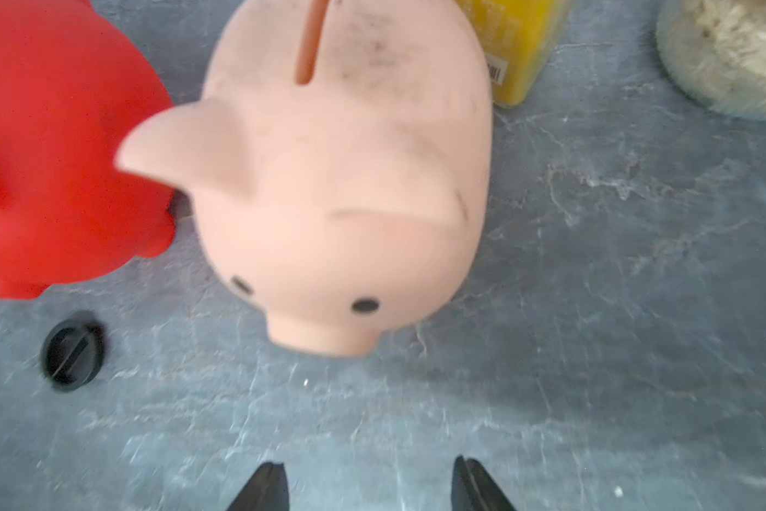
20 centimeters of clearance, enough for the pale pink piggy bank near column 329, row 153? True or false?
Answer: true
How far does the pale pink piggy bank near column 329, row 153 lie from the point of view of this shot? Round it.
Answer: About 8 centimeters.
